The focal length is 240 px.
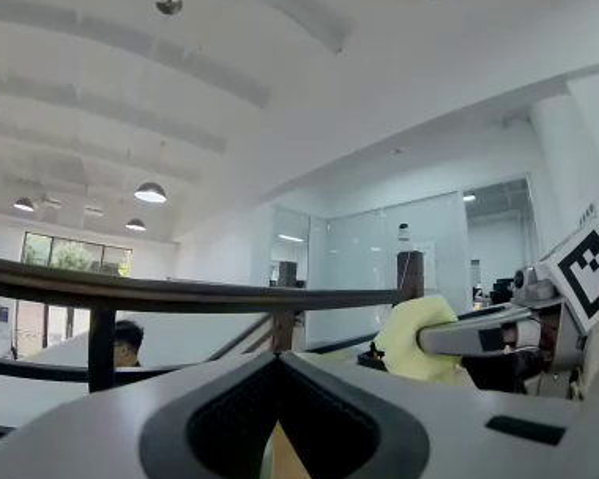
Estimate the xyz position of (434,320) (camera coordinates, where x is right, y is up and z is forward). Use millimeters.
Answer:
(129, -78, 208)

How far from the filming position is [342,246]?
4.790m

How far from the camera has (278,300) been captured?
791 mm

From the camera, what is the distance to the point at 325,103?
2472 millimetres

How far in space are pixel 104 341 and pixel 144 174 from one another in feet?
19.838

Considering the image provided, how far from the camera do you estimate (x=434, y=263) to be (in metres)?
3.436

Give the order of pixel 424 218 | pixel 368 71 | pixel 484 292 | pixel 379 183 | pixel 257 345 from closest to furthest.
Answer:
pixel 368 71 → pixel 257 345 → pixel 424 218 → pixel 379 183 → pixel 484 292

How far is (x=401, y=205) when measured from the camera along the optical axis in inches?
155.55

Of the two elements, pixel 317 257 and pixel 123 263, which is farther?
pixel 123 263

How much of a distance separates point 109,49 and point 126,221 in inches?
190.58

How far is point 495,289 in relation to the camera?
5.093 metres

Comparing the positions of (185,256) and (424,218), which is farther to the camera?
(185,256)

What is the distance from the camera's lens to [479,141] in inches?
118.32

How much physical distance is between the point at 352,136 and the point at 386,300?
5.153 feet

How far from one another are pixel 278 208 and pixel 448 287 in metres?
3.161

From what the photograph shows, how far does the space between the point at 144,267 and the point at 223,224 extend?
3583 millimetres

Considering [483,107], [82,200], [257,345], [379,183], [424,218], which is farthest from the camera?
[82,200]

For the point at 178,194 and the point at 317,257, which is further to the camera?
the point at 178,194

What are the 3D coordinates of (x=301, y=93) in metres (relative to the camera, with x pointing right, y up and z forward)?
(0.048, 1.909, 2.830)

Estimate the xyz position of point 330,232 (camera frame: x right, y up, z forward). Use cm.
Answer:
(65.8, 15.1, 508.1)

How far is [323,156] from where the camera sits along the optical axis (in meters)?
2.394

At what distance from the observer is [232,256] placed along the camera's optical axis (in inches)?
165.86

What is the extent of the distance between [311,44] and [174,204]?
19.536 ft
